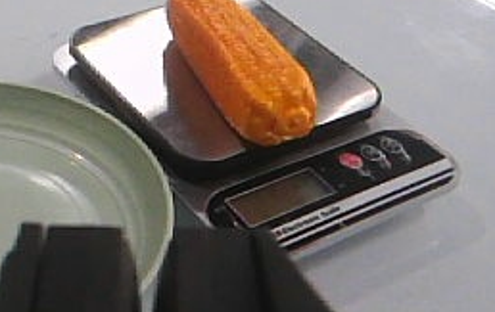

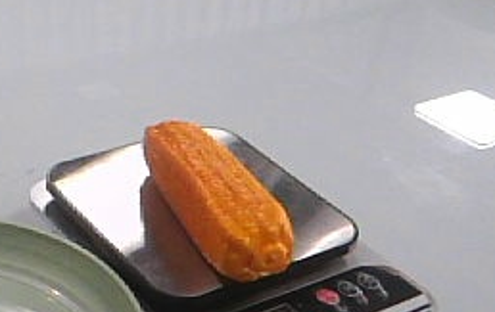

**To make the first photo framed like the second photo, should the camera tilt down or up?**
Up.

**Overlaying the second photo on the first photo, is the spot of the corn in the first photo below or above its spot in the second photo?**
Above.

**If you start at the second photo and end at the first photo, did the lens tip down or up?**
Down.

